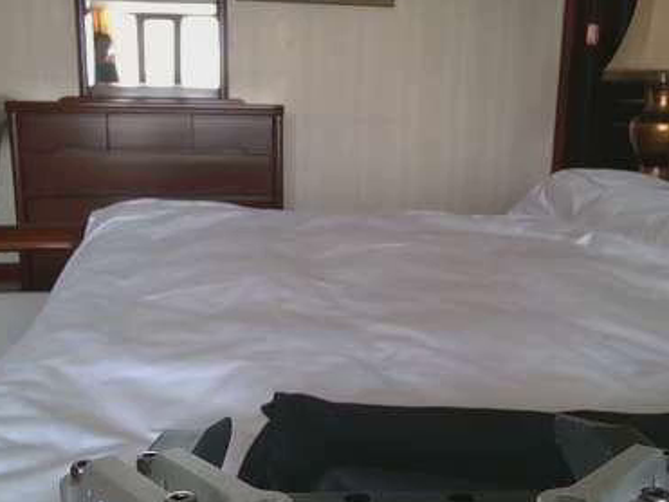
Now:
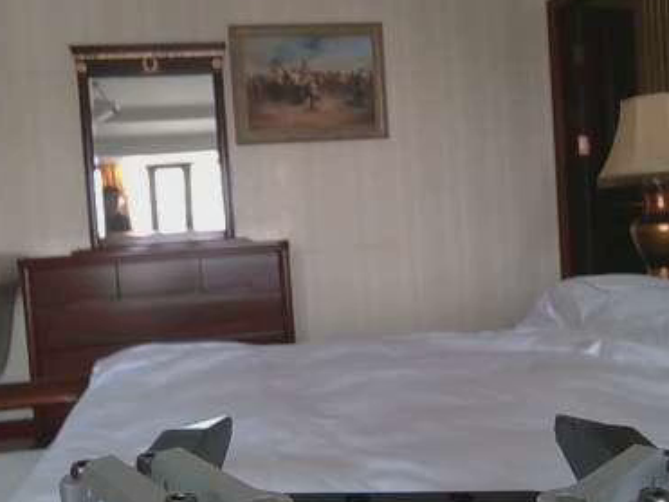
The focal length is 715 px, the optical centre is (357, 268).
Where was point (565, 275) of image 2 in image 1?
[558, 164]
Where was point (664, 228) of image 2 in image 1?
[663, 127]
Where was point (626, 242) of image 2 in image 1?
[623, 138]
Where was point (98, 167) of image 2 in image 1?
[89, 10]
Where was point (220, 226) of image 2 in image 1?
[214, 85]
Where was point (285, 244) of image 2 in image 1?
[280, 109]
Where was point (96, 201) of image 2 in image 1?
[86, 47]
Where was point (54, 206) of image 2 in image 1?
[43, 48]
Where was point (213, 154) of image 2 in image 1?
[211, 7]
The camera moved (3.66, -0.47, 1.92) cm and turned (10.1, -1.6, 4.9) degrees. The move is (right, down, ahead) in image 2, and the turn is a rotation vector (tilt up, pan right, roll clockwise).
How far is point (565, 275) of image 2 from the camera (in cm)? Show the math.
Match in image 1: (558, 164)
Lens distortion: small
Without the rotation = (558, 164) rotated by (-10.1, 1.6, -4.9) degrees = (573, 273)
Shift in x = 573 − 565 = 8 px, too small to triangulate
Estimated depth ≈ 395.0 cm
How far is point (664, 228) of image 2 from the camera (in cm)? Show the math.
Match in image 1: (663, 127)
Lens distortion: small
Without the rotation = (663, 127) rotated by (-10.1, 1.6, -4.9) degrees = (672, 228)
Shift in x = 672 − 664 = 8 px, too small to triangulate
Estimated depth ≈ 263.8 cm
